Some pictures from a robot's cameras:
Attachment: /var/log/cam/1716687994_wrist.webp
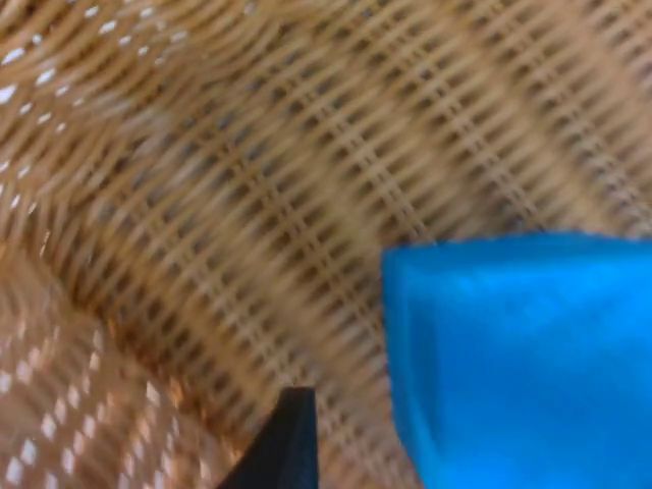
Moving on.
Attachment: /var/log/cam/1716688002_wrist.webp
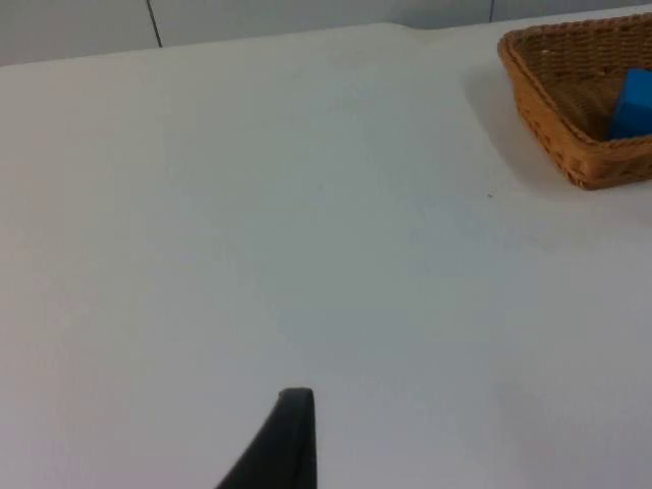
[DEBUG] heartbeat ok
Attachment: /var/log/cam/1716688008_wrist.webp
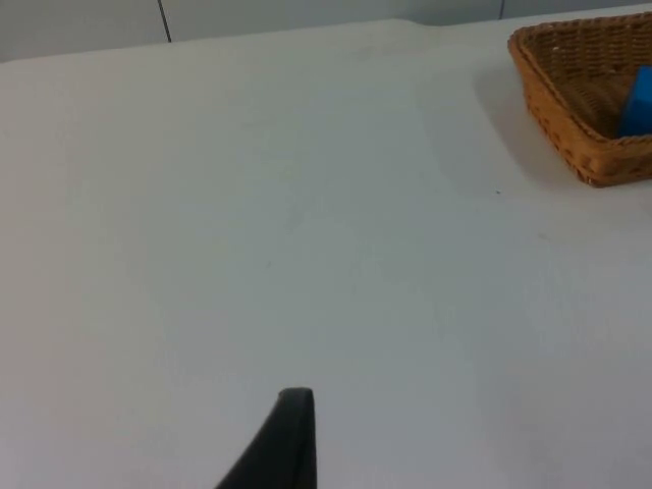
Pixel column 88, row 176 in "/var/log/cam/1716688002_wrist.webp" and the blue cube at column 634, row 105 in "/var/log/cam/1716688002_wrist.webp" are 48.4 centimeters apart.
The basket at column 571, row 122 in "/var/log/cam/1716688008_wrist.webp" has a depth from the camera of 51.1 centimeters.
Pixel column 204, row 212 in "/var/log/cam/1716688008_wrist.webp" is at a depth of 54.3 centimeters.
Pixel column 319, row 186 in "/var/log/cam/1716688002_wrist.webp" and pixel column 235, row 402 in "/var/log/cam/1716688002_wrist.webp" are 22.4 centimeters apart.
